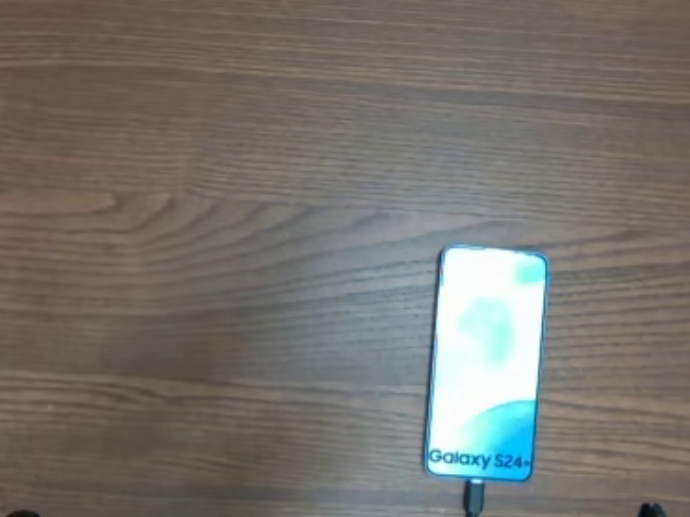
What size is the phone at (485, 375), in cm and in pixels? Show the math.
Real size ≈ 15.8 cm
Edge pixels: (477, 479), (495, 248)
Size in the image = √((495 - 477)² + (479 - 248)²) = 232 px
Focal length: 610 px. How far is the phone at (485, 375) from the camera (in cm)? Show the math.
Depth = focal length × real size / size in the image = 610 × 15.8 / 232 = 41.5 cm
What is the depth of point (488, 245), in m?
0.423
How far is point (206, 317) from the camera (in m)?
0.407
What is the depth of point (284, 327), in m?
0.411
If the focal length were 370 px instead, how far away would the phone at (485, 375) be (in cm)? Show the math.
Depth = focal length × real size / size in the image = 370 × 15.8 / 232 = 25.2 cm
